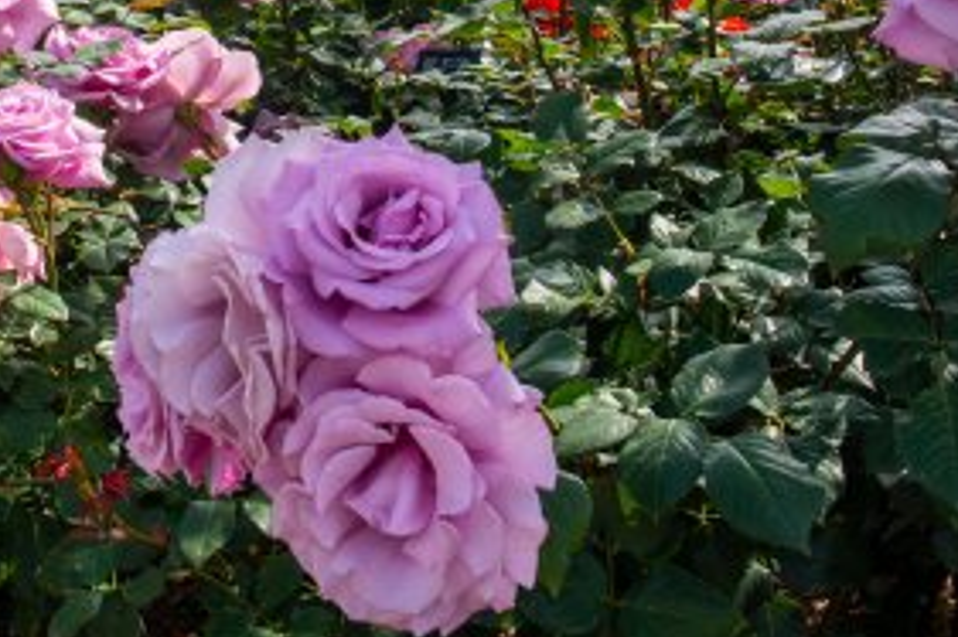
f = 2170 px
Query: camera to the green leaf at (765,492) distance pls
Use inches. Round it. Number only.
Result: 29
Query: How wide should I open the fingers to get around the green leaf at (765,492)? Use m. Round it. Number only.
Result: 0.04
